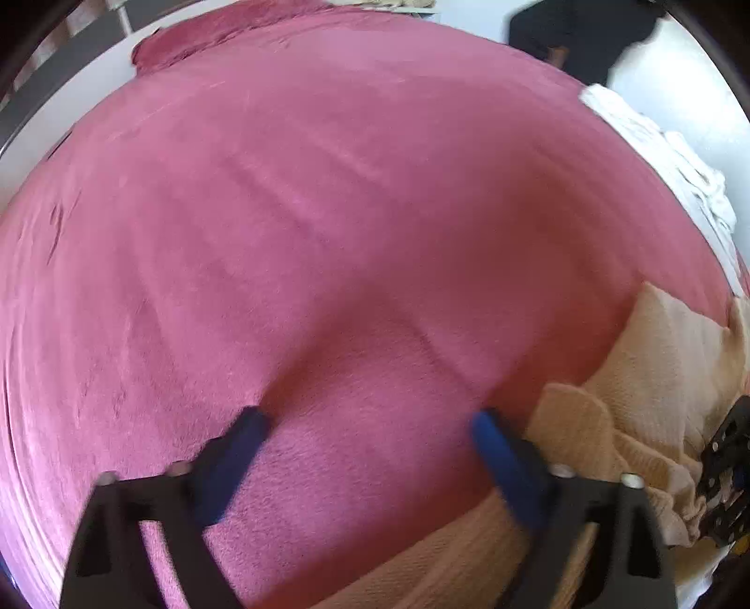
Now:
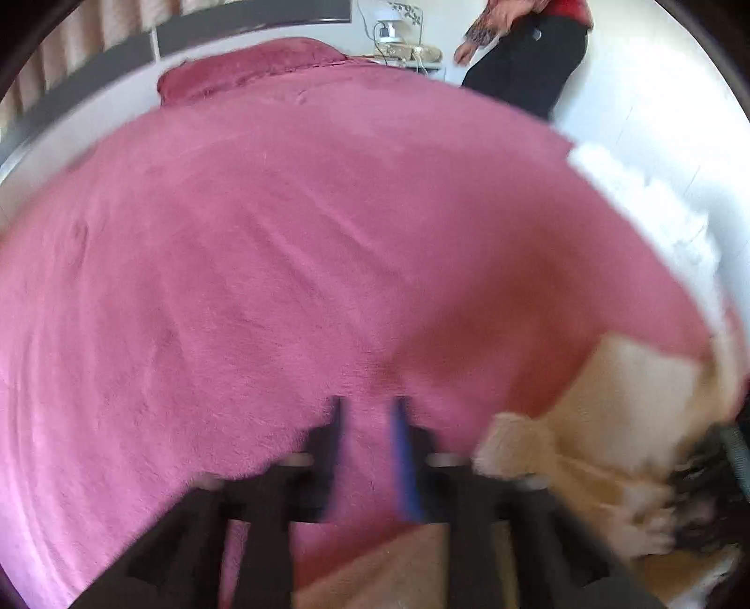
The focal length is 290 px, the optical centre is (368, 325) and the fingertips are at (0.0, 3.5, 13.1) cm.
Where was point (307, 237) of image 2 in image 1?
[298, 173]
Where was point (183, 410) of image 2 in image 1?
[165, 394]
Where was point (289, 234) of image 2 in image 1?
[277, 171]
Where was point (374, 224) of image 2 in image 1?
[377, 153]
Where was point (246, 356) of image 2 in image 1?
[232, 320]
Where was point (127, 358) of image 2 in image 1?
[102, 339]
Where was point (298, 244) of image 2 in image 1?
[288, 181]
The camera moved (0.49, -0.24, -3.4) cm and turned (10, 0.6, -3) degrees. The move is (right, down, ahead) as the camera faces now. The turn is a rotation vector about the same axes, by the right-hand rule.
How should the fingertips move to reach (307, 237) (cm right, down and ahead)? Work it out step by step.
Match in image 1: (298, 173)
Lens distortion: too large to triangulate
Estimated depth ~ 20.3 cm
Right of the camera ~ -4.5 cm
Down from the camera ~ -6.4 cm
Offset = (right, down, depth) - fingertips = (-4.5, -6.4, 20.3) - (0.0, 3.5, 13.1) = (-4.5, -9.9, 7.2) cm
If I closed now, would that point be between the fingertips? no
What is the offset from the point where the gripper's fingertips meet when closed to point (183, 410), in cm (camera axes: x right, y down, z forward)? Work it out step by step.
Match in image 1: (165, 394)
Lens distortion: too large to triangulate
Estimated depth ~ 13.8 cm
Right of the camera ~ -10.7 cm
Down from the camera ~ 4.9 cm
Offset = (right, down, depth) - fingertips = (-10.7, 4.9, 13.8) - (0.0, 3.5, 13.1) = (-10.7, 1.4, 0.7) cm
If I closed now, would that point be between the fingertips? no
